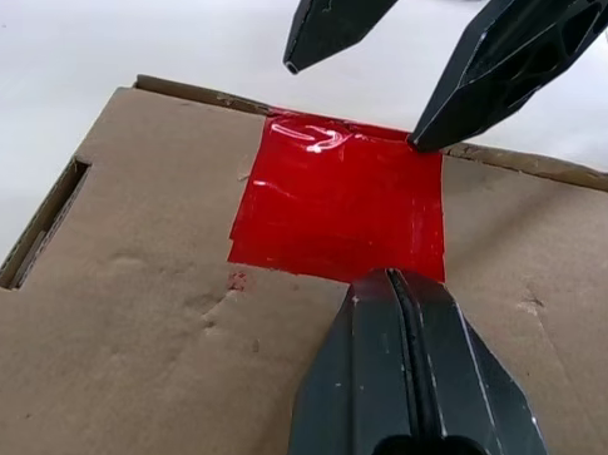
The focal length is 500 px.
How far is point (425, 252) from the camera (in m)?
0.11
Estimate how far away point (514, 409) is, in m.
0.06
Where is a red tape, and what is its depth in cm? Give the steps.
Location: (341, 202)
Edges: (248, 185), (442, 218)
Span in the image = √((442 - 248)² + (218 - 185)²) = 197 px
True span ≈ 4.6 cm
Depth = focal length · true span / span in the image = 500 · 4.6 / 197 = 11.7 cm
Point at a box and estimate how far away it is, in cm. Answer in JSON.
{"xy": [133, 360], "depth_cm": 8.7}
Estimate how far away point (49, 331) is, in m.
0.09
